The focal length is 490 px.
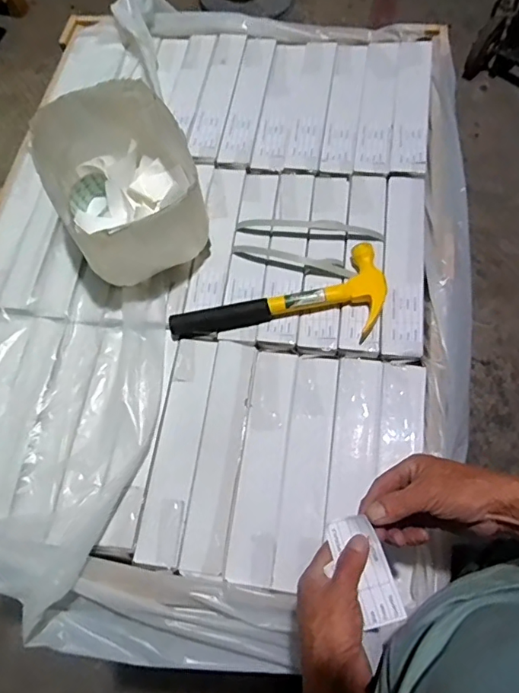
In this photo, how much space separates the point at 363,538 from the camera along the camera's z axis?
0.46 m

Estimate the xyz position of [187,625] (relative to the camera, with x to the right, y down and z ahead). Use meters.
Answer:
(-0.089, 0.346, 0.607)

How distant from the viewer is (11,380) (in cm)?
72.8

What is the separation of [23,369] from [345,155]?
0.63 m

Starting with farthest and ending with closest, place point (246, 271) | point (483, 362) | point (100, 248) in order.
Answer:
1. point (483, 362)
2. point (246, 271)
3. point (100, 248)

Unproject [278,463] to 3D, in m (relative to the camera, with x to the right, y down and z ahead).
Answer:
(0.025, 0.158, 0.661)

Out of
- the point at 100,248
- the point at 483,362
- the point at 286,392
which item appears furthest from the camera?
the point at 483,362

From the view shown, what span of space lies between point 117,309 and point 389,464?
0.46m

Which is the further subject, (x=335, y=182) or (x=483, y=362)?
(x=483, y=362)

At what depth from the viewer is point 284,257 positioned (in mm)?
762

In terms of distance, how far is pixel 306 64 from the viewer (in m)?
0.93

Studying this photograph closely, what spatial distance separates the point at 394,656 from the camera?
44.7cm

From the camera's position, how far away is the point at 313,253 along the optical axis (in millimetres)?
783

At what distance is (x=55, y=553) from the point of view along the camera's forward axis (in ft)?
2.07

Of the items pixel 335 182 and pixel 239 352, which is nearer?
pixel 239 352

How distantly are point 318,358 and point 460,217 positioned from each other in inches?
13.24

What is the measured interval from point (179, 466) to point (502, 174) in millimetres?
1759

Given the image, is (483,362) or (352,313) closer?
(352,313)

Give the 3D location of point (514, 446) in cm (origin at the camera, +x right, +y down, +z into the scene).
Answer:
(76.2, 29.9, 145.9)

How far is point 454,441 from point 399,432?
75mm

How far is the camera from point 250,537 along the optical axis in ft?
2.06

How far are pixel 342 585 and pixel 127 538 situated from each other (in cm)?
32.1

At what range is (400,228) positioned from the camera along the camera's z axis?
771 mm
